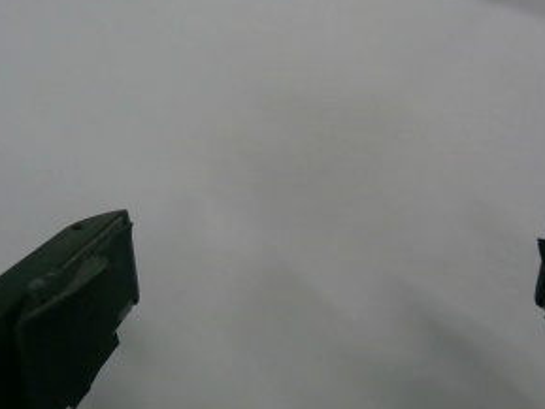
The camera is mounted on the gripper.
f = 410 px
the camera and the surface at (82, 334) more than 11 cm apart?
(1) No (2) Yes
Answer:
1
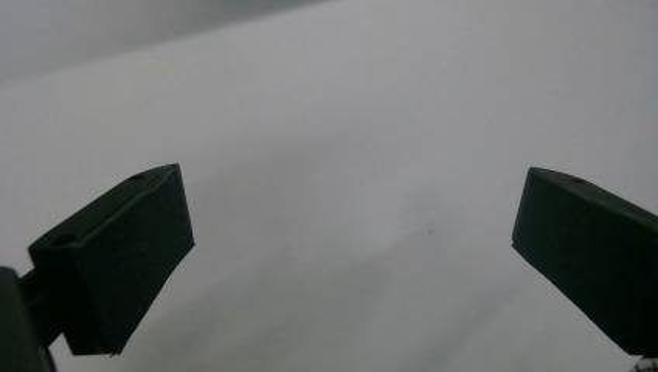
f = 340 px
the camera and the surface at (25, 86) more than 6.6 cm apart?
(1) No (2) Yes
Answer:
2
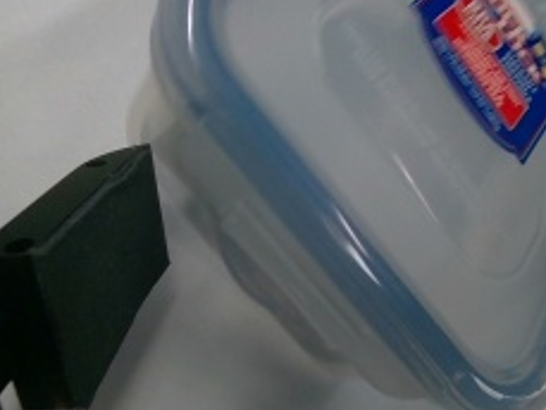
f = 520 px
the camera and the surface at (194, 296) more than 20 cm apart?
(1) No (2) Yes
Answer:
1
